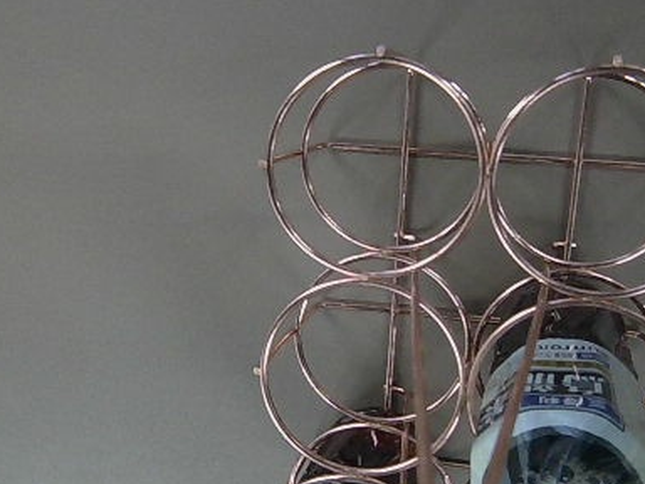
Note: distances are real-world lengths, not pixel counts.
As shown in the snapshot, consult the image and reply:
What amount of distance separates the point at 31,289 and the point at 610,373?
1.123 ft

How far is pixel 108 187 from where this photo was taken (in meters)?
0.459

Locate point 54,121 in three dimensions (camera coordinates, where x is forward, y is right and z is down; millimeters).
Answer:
(458, -153, -68)

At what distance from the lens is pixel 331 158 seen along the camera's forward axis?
1.399 ft

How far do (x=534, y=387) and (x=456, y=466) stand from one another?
161 mm

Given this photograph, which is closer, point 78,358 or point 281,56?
point 281,56

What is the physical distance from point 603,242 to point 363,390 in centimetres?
15.6

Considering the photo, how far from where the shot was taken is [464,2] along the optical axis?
1.302 ft

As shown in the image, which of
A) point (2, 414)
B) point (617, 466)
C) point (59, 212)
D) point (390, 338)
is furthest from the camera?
point (2, 414)

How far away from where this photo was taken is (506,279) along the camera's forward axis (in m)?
0.416

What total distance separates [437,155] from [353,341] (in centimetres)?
11.5

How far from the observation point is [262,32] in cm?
42.2

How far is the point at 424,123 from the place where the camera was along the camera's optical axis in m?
0.412

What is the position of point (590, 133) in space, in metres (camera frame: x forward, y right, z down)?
(0.394, 0.136, -0.055)

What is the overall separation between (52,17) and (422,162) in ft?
0.724

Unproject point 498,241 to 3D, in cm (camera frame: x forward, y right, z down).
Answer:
(41.3, 9.3, 0.0)

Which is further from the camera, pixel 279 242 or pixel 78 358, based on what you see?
pixel 78 358

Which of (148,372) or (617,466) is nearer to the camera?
(617,466)

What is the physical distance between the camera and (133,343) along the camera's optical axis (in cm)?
47.3

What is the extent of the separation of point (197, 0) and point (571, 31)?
0.195 m

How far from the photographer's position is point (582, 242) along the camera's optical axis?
404mm

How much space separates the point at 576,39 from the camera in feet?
1.272

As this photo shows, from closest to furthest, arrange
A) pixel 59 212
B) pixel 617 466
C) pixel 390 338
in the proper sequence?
pixel 617 466 → pixel 390 338 → pixel 59 212
